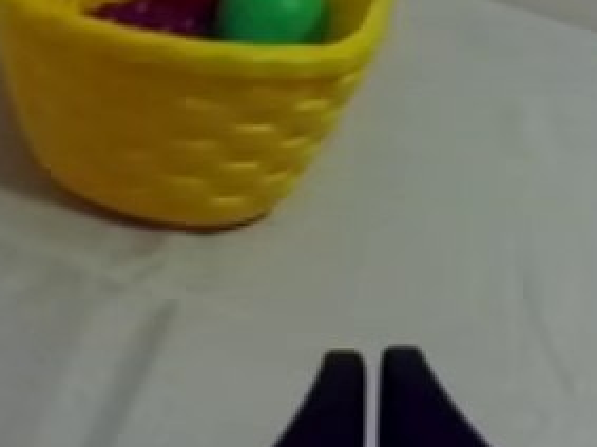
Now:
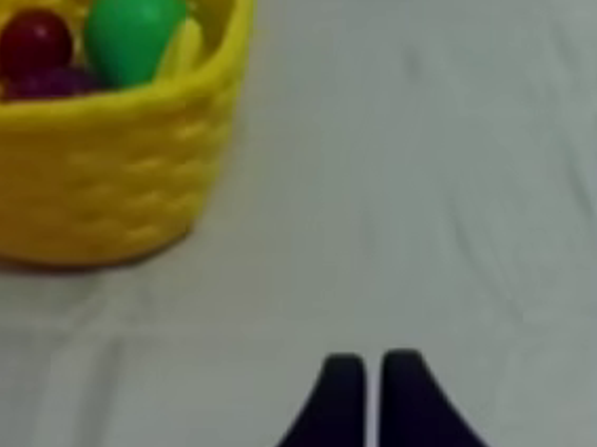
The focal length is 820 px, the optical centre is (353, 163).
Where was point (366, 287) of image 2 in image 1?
[428, 316]
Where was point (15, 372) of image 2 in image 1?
[57, 308]
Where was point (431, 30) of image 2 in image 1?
[533, 88]
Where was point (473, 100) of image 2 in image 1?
[562, 164]
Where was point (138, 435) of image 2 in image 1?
[170, 402]
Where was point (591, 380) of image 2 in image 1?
out of view
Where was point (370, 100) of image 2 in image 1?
[463, 138]
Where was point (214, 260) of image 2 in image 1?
[283, 251]
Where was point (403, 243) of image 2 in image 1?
[473, 283]
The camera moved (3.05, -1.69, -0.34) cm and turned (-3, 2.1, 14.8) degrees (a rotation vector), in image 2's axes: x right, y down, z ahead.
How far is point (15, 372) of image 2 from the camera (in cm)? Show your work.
Match in image 1: (57, 308)
Lens distortion: too large to triangulate
Depth ≈ 34.8 cm
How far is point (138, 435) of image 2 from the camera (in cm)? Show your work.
Match in image 1: (170, 402)
Lens distortion: too large to triangulate
Depth ≈ 32.6 cm
